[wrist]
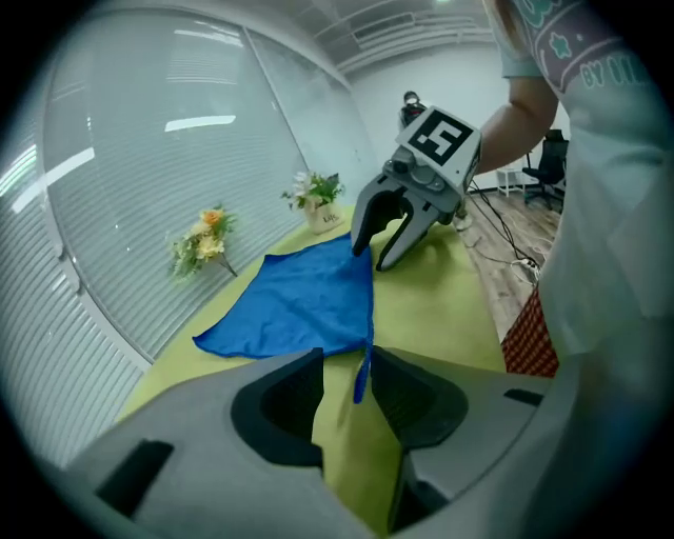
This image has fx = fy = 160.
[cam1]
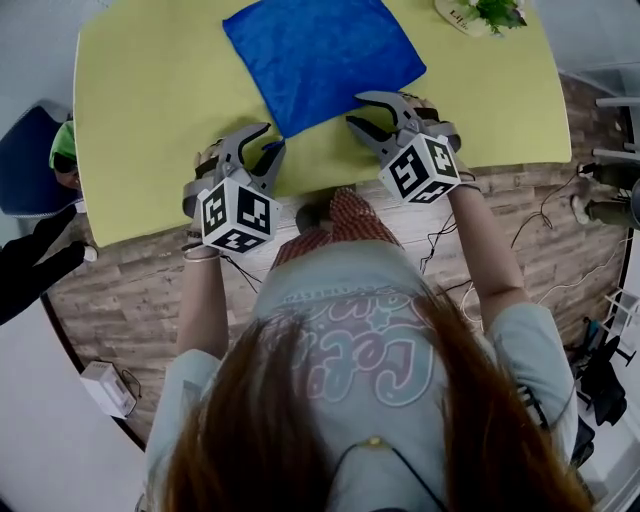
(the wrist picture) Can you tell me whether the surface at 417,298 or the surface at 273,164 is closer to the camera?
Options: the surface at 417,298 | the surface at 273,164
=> the surface at 417,298
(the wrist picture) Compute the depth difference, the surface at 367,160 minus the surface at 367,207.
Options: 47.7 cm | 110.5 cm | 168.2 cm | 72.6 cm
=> 168.2 cm
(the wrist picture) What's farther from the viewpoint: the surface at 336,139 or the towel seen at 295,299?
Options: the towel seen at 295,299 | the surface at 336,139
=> the surface at 336,139
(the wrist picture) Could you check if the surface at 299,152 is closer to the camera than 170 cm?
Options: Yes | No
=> Yes
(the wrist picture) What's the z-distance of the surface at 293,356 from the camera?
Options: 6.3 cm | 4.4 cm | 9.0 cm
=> 9.0 cm
